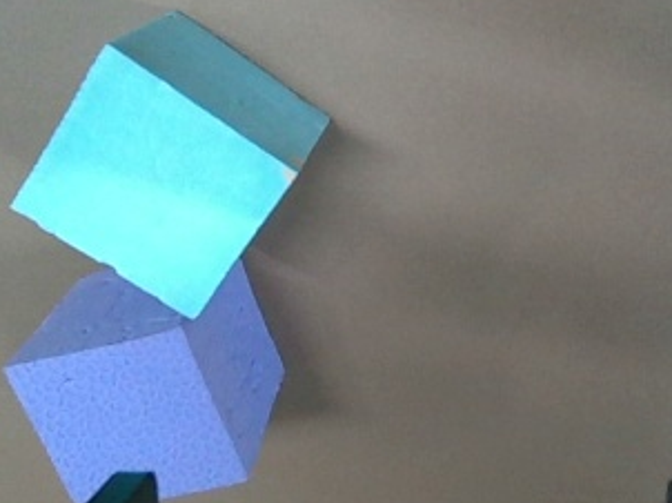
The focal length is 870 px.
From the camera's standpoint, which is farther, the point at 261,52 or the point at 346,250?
the point at 346,250

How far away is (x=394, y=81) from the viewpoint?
0.947ft

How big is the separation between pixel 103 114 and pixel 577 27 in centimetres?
14.8

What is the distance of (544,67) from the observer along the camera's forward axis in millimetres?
279

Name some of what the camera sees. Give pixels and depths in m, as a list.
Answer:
- purple block (141, 403): 0.282 m

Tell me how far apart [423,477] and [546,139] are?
0.151 meters

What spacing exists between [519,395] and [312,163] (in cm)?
12.1

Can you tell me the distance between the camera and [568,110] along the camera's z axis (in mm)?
284

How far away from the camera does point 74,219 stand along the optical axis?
26.0 cm

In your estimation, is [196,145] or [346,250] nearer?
[196,145]

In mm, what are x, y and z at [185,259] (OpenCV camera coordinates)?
(-43, 2, 262)

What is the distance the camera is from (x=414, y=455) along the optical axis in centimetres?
35.2

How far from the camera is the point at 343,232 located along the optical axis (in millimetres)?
315

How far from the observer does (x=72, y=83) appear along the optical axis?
0.306m

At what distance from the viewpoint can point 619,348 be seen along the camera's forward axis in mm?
319

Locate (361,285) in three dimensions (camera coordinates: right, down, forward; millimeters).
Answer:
(10, 12, 323)

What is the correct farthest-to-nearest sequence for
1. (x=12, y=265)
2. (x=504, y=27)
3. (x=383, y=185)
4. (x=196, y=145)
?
(x=12, y=265), (x=383, y=185), (x=504, y=27), (x=196, y=145)

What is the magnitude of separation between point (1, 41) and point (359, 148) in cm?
12.4
